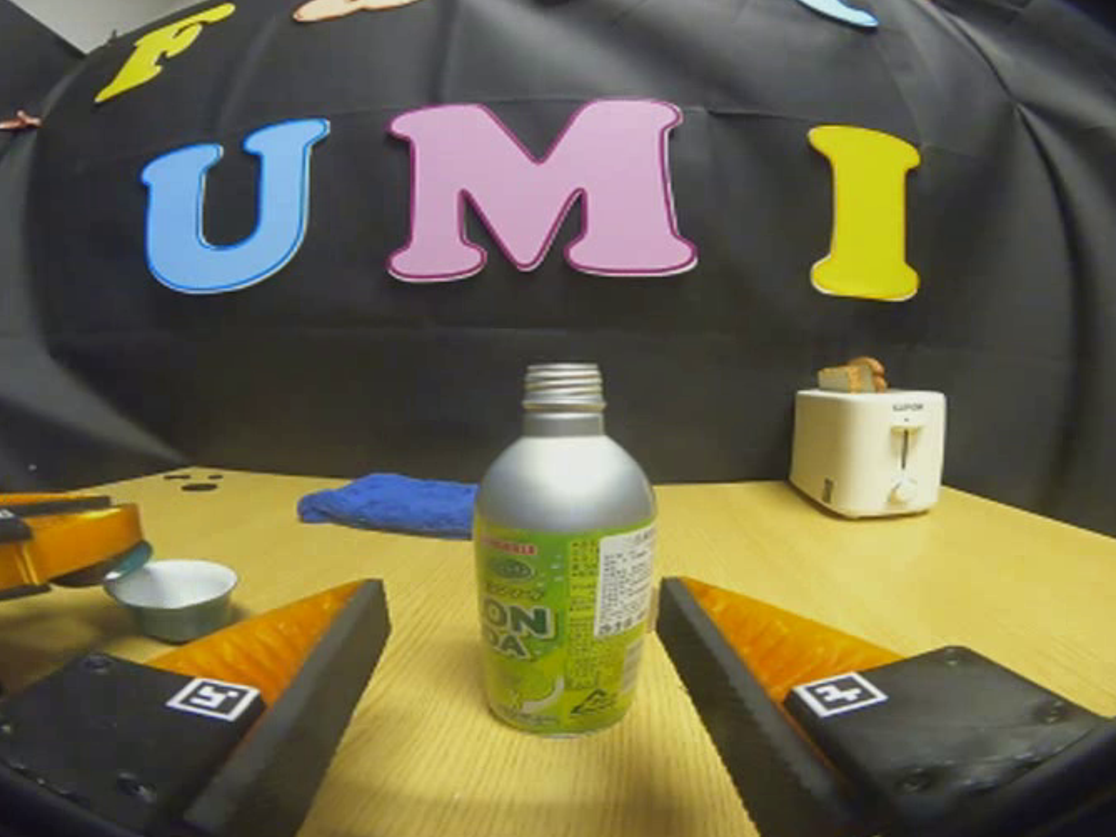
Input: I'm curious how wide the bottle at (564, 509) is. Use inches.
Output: 2.5 inches.
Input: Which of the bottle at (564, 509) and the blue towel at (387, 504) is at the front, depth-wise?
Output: The bottle.
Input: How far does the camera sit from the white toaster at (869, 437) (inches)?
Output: 18.7 inches.
